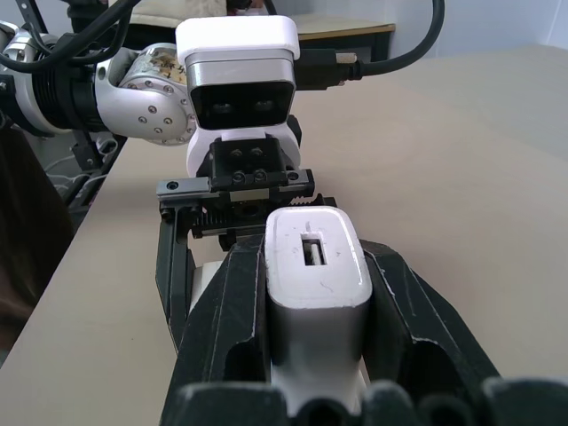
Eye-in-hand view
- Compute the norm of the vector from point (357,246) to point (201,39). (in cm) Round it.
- 9 cm
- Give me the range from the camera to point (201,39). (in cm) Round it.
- 12 cm
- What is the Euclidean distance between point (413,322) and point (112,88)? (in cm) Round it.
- 23 cm
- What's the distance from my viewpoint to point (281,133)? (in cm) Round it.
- 18 cm
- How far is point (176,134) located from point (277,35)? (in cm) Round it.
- 13 cm
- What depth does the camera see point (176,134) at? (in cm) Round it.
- 24 cm
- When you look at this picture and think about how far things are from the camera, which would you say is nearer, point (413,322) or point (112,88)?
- point (413,322)
